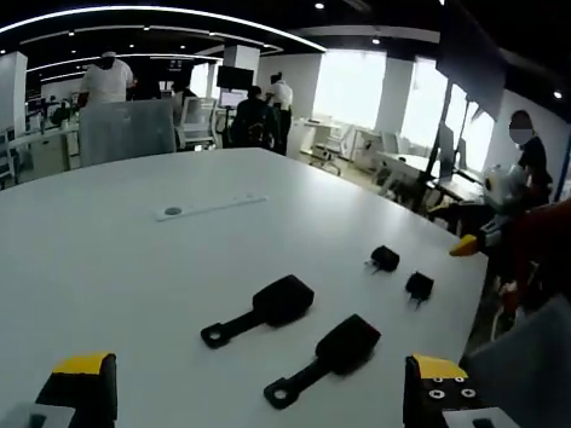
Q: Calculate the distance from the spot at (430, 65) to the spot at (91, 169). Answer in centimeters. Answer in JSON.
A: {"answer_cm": 490.4}
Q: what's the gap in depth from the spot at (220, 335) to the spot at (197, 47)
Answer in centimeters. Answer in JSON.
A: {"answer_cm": 523.0}
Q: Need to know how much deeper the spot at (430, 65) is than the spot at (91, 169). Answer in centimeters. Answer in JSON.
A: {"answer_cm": 269.4}
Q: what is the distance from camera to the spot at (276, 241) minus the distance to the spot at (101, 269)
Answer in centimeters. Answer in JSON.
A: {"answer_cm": 16.1}
